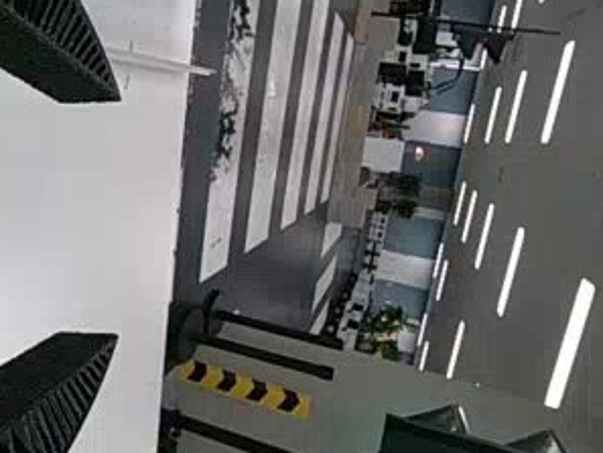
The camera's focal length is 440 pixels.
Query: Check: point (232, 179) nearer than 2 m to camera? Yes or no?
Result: No.
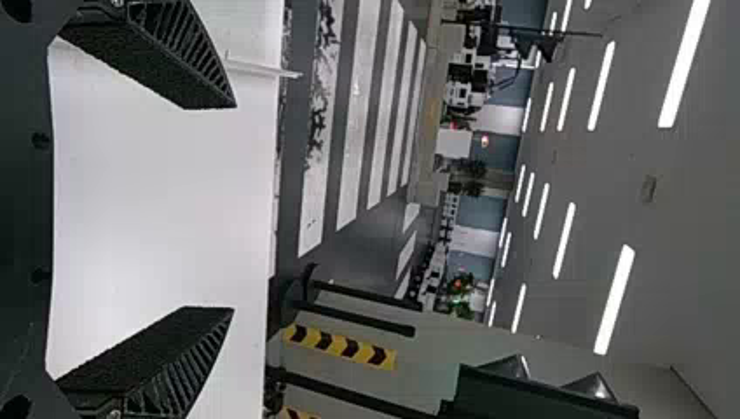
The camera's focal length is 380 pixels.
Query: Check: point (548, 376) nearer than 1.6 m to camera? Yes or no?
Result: No.
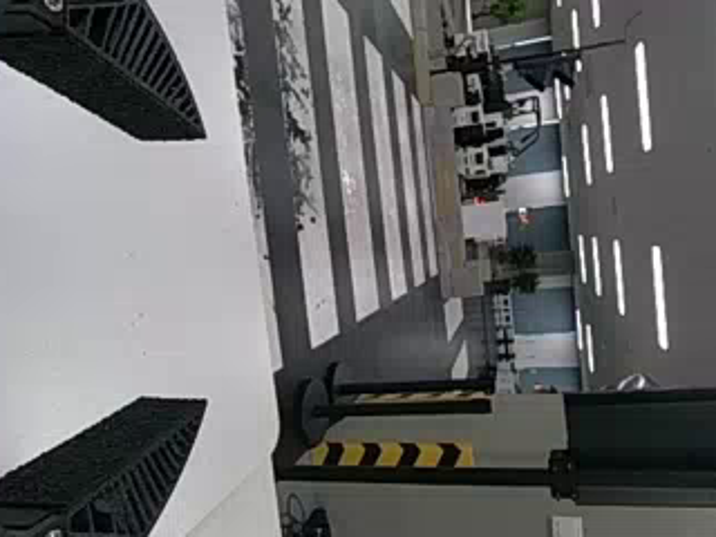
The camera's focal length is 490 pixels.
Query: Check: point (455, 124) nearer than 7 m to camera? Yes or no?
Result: No.
